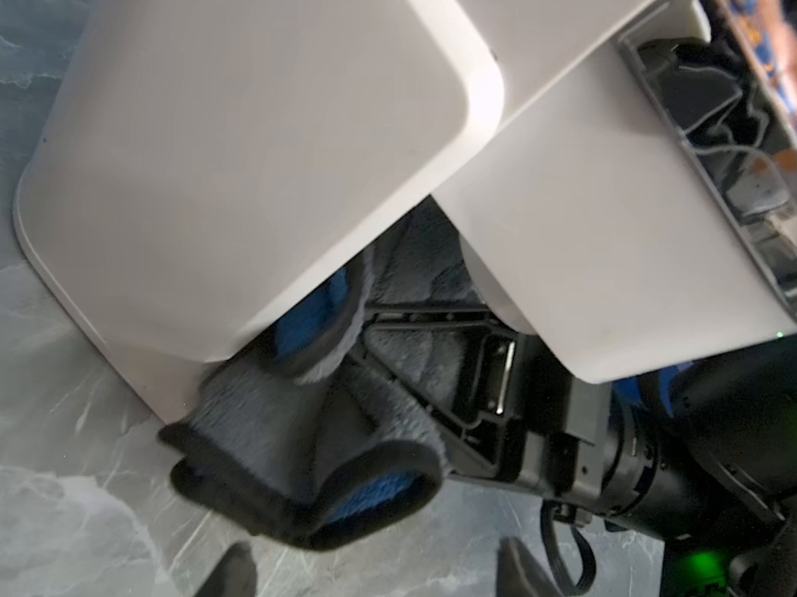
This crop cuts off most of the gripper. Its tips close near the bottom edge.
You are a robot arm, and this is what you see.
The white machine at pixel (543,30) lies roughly 10 cm from the fingertips.
